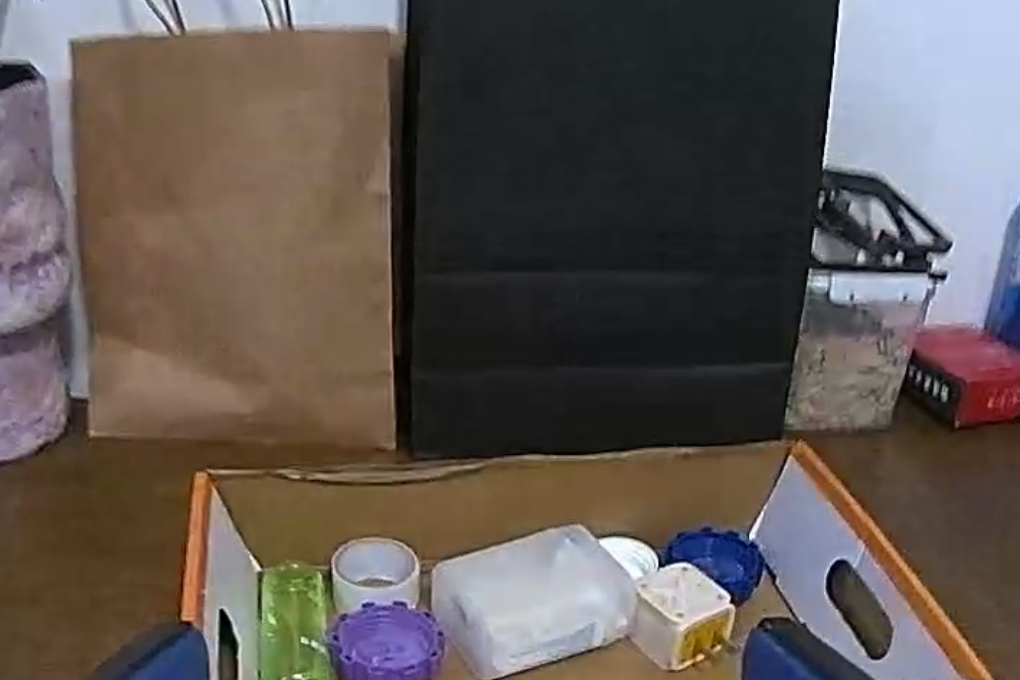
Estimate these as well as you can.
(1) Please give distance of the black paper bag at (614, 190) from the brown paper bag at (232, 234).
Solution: about 23.5 centimeters
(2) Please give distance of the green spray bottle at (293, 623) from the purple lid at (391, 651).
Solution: about 5.0 centimeters
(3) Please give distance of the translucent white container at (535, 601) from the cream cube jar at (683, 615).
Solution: about 7.2 centimeters
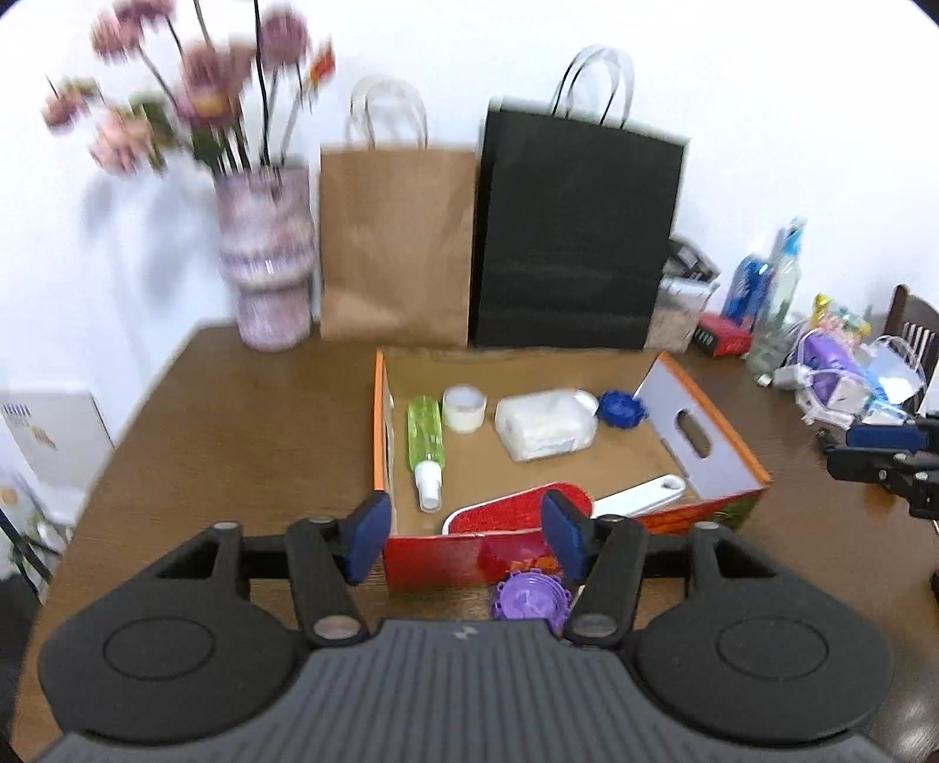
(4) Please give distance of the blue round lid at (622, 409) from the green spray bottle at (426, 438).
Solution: about 22.5 centimeters
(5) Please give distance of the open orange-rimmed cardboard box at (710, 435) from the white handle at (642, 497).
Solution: about 10.6 centimeters
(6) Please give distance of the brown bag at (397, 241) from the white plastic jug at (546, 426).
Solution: about 30.7 centimeters
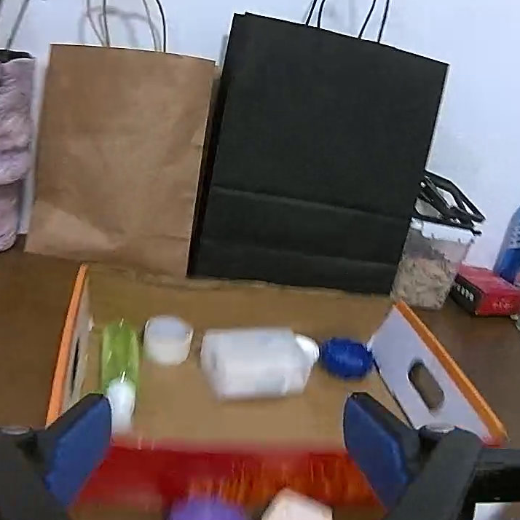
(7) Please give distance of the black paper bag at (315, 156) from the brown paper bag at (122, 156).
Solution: about 22.5 centimeters
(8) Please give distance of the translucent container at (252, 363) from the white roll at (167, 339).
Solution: about 8.3 centimeters
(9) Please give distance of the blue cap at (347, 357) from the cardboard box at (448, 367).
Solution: about 11.1 centimeters
